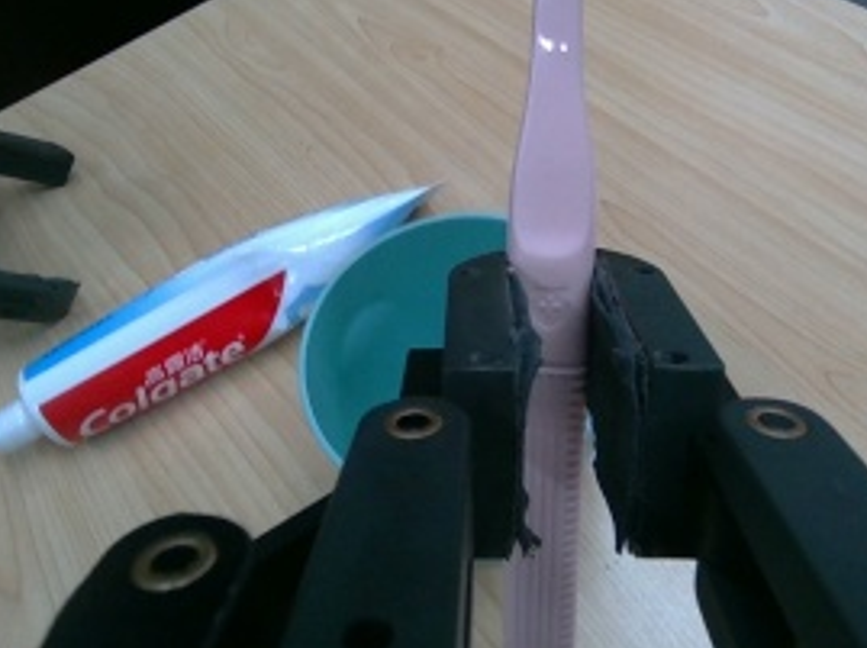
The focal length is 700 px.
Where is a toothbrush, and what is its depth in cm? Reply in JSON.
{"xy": [552, 166], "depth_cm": 9.1}
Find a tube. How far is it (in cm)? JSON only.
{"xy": [240, 294], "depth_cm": 29.1}
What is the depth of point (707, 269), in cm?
31.2
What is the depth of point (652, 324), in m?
0.083
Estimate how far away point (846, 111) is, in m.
0.358
